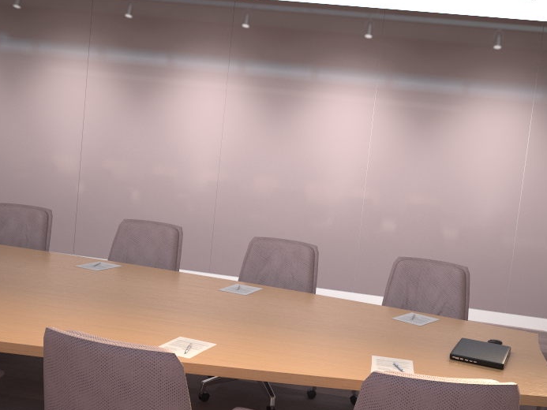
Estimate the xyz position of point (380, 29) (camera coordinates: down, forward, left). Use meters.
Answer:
(-1.77, 7.02, -1.07)

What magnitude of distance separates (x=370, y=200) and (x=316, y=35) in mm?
1781

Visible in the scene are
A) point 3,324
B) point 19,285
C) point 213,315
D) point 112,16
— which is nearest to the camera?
point 3,324

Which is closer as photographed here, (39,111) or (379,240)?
(379,240)

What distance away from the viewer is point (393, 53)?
23.0 ft

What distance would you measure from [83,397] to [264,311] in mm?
1443

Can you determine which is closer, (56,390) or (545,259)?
(56,390)

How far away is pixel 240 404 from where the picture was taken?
13.9 ft

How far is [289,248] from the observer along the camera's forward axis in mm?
4588

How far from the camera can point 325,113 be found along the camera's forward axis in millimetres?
7185

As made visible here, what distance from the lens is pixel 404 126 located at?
23.1 ft

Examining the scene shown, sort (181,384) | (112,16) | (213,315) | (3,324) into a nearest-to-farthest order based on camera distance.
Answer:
(181,384) → (3,324) → (213,315) → (112,16)

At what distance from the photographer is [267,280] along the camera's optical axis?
459 cm

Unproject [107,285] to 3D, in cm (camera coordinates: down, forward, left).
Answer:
(42, 374, 87)

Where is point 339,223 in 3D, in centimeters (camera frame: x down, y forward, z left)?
(19, 723, -68)

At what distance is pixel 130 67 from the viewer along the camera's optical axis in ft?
24.9

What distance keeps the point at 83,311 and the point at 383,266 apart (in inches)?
175

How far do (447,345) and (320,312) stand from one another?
2.29ft

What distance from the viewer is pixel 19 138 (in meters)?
7.90

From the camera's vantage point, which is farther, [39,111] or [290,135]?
[39,111]

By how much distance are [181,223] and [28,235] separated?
268 cm

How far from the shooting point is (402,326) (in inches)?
136

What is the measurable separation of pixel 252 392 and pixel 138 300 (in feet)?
4.37
